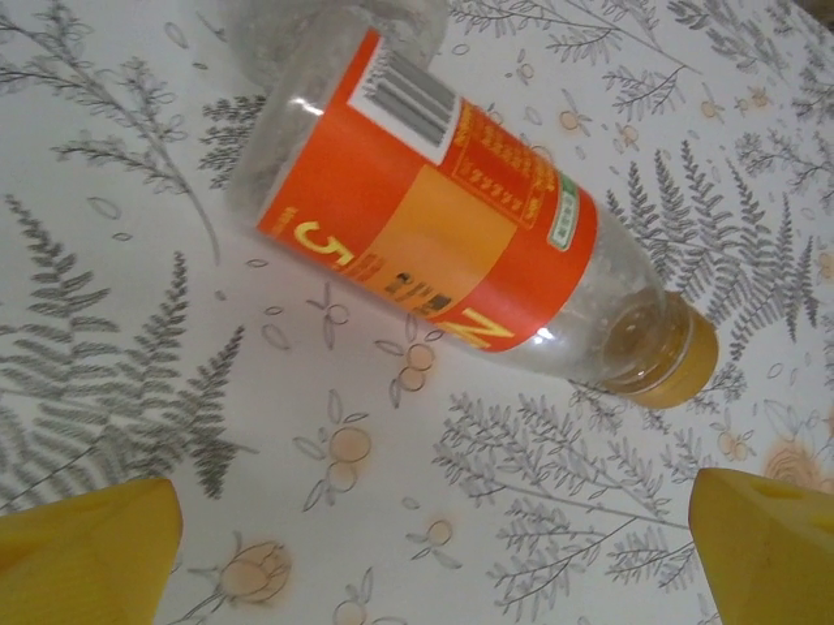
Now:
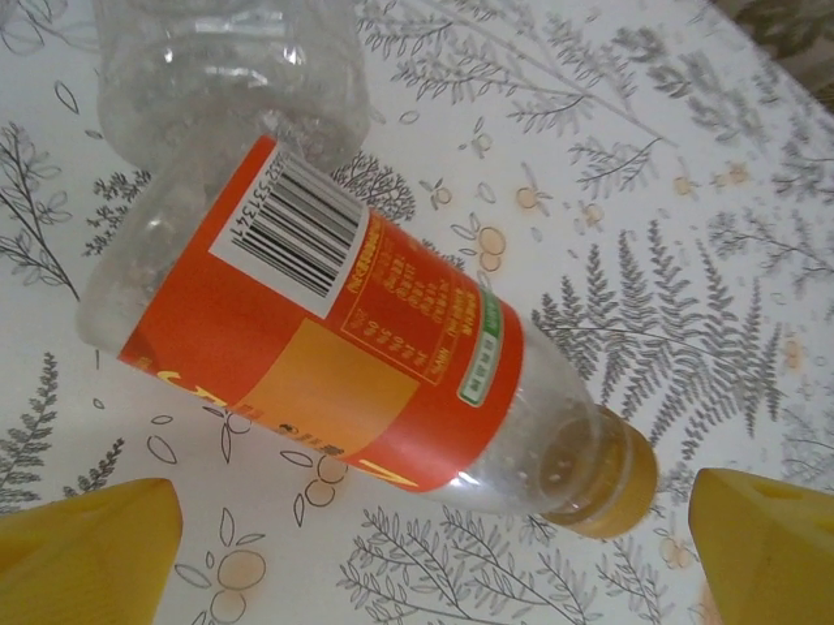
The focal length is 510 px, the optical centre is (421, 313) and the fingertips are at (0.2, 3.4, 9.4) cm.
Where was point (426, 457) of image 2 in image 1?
[523, 299]
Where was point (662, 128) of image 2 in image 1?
[685, 57]
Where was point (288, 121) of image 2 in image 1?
[381, 21]
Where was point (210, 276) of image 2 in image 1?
[347, 126]
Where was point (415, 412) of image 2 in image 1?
[514, 251]
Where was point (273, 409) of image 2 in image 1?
[394, 256]
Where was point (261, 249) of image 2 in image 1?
[386, 104]
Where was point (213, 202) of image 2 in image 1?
[346, 67]
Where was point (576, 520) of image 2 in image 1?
[642, 387]
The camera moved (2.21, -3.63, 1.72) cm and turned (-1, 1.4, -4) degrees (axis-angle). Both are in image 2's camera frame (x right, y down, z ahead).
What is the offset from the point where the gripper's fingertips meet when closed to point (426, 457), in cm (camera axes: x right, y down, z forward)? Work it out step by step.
Same point in image 1: (523, 299)
Lens distortion: small
Without the rotation = (523, 299) rotated by (1, -1.4, 4) degrees = (511, 297)
Shift in y = 297 - 457 = -160 px
Pixels from centre = 297 - 313 = -16 px
Depth = (focal length · move down - pixels from centre · move ahead) / shift = (510 · (-3.63) - (-16) · 1.72) / (-160) = (-1851.3 - (-27.52)) / (-160) = -1823.78 / (-160) = 11.4 cm
Right of the camera = (x - centre x) · depth / focal length = (426 - 421) · 11.4 / 510 = 0.1 cm
Down from the camera = (y - centre y) · depth / focal length = (457 - 313) · 11.4 / 510 = 3.2 cm
From the fingertips = (right, down, depth) - fingertips = (0.1, 3.2, 11.4) - (0.2, 3.4, 9.4) = (-0.1, -0.2, 2.0) cm
Between the fingers? no
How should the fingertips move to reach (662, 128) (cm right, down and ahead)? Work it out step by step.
Same point in image 1: (685, 57)
Lens distortion: small
Without the rotation = (685, 57) rotated by (1, -1.4, 4) degrees = (689, 68)
Shift in y = 68 - 128 = -60 px
Pixels from centre = 68 - 313 = -245 px
Depth = (focal length · move down - pixels from centre · move ahead) / shift = (510 · (-3.63) - (-245) · 1.72) / (-60) = (-1851.3 - (-421.4)) / (-60) = -1429.9 / (-60) = 23.8 cm
Right of the camera ≈ 11.4 cm
Down from the camera ≈ -8.8 cm
From the fingertips = (right, down, depth) - fingertips = (11.4, -8.8, 23.8) - (0.2, 3.4, 9.4) = (11.2, -12.2, 14.4) cm
Between the fingers? no
